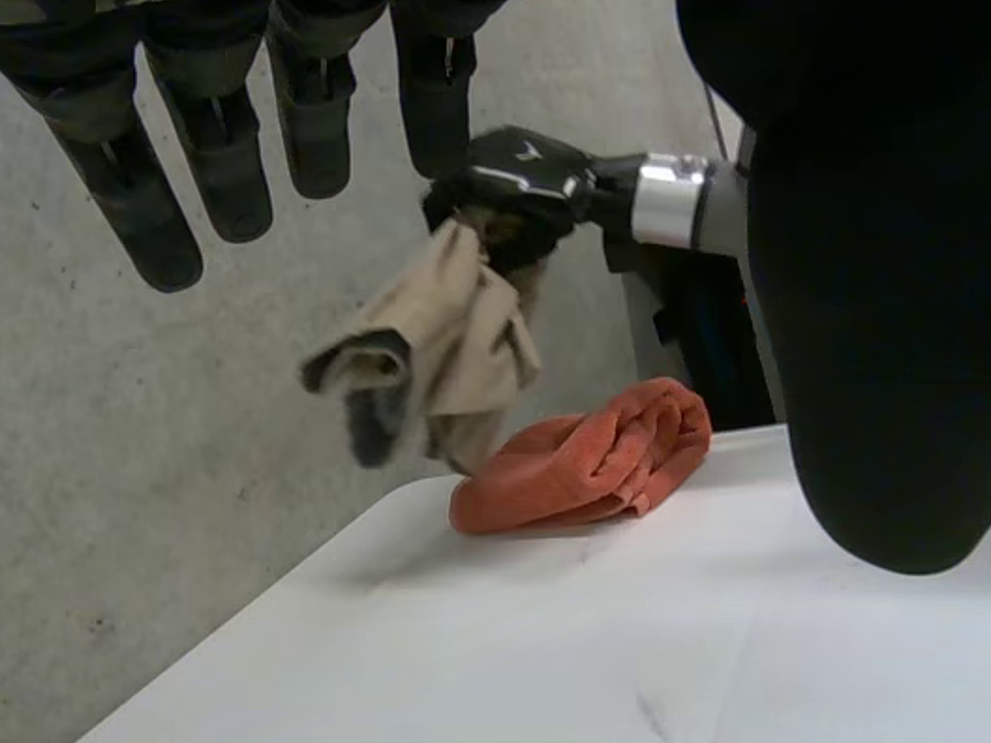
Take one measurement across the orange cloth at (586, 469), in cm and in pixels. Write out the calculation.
Actual size ≈ 26.3 cm
Endpoints: (451, 522), (708, 423)
Size in the image = √((708 − 451)² + (522 − 423)²) = 275 px
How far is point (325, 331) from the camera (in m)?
0.95
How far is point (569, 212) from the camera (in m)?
0.56
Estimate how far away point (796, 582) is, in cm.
47.2
